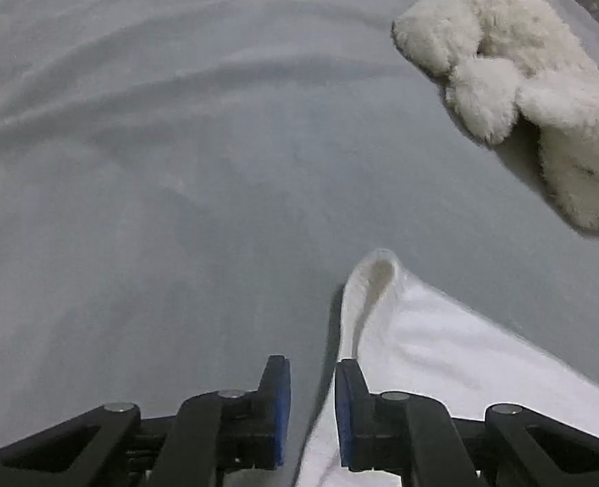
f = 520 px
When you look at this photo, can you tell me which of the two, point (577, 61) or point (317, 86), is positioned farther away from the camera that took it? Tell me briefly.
Looking at point (577, 61) and point (317, 86), the one further back is point (577, 61).
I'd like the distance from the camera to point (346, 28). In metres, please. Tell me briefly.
The camera is separated from point (346, 28) by 0.402 meters.
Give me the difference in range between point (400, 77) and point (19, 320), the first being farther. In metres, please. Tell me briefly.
From the camera, point (400, 77) is more distant than point (19, 320) by 0.220 meters.
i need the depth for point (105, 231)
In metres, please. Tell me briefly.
From the viewpoint of this photo, point (105, 231) is 0.213 meters away.
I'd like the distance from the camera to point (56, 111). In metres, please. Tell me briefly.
The depth of point (56, 111) is 0.233 meters.
